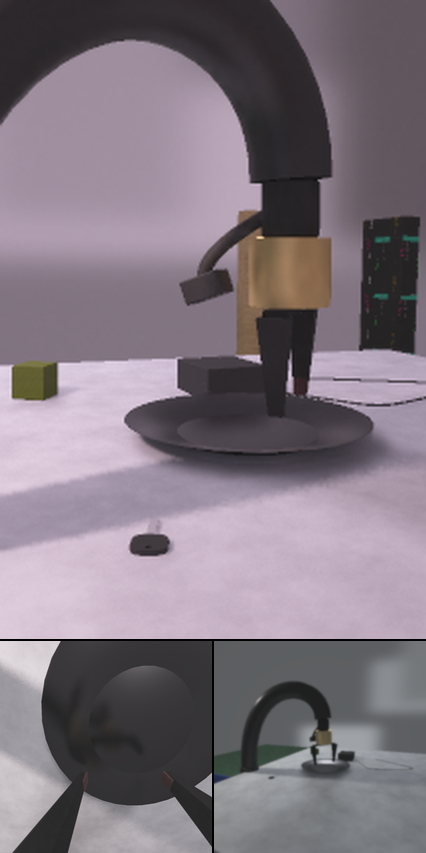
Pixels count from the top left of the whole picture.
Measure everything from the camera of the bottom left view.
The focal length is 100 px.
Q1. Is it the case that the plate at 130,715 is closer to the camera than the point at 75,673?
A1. No

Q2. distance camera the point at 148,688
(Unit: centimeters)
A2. From the viewpoint of this photo, the point at 148,688 is 11.9 cm away.

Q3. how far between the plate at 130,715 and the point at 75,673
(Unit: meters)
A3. Taking depth into account, the plate at 130,715 and the point at 75,673 are 0.080 m apart.

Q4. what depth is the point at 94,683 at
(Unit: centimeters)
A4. Measured from the camera, the point at 94,683 is 11.3 cm away.

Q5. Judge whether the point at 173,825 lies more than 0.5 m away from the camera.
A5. No

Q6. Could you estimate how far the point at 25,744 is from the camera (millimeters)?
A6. Along the camera's viewing axis, the point at 25,744 is 143 mm out.

